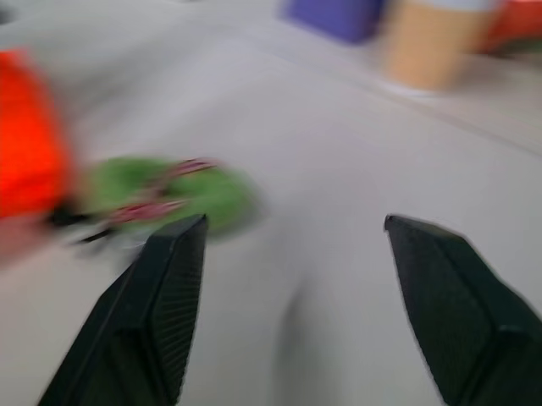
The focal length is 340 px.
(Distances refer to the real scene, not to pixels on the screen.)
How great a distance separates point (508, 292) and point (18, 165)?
0.233m

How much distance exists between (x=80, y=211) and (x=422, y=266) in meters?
0.172

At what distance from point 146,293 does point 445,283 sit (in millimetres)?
60

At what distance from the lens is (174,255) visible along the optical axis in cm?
7.1

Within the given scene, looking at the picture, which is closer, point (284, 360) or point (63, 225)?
point (284, 360)

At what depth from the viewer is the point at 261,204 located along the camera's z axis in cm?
19.3

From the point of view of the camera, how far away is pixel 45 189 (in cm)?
18.3

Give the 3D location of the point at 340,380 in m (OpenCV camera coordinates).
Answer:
(0.029, 0.070, 0.130)

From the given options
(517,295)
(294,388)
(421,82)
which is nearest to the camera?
(517,295)

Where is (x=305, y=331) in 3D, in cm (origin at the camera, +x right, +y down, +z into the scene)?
(1.7, 5.6, 14.5)

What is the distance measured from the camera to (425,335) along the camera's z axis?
76mm

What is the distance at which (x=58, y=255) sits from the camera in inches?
6.61

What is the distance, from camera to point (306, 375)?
0.132 metres

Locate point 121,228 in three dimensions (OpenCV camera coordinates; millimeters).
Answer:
(-74, 13, 170)

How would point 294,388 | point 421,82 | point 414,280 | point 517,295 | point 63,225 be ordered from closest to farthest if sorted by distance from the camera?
point 517,295, point 414,280, point 294,388, point 63,225, point 421,82

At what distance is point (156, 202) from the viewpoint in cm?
16.8

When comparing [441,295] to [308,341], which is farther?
[308,341]

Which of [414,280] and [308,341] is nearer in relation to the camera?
[414,280]

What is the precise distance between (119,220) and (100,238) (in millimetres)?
21

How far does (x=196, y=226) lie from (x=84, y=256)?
109 millimetres

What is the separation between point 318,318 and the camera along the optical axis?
0.149 meters

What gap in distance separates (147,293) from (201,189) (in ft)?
0.390

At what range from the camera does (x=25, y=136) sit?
8.29 inches
